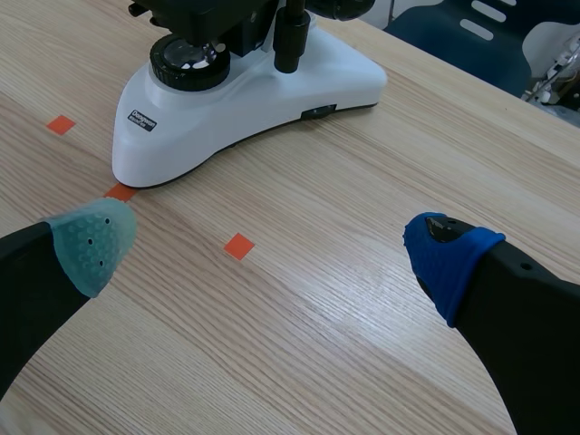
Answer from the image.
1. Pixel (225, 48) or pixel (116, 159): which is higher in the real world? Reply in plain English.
The one that's higher is pixel (225, 48).
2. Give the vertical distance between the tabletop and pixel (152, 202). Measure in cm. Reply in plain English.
Measured up from the tabletop, pixel (152, 202) is at 0.0 centimeters.
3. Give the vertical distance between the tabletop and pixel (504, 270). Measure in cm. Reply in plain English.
Measured up from the tabletop, pixel (504, 270) is at 21.6 centimeters.
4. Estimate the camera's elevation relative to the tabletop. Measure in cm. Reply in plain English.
The camera is 28.2 centimeters above the tabletop.
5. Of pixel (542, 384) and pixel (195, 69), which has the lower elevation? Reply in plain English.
The one that's lower is pixel (195, 69).
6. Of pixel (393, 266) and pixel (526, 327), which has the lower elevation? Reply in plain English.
The one that's lower is pixel (393, 266).
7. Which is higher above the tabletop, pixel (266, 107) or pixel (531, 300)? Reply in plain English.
Of pixel (266, 107) and pixel (531, 300), pixel (531, 300) is higher.
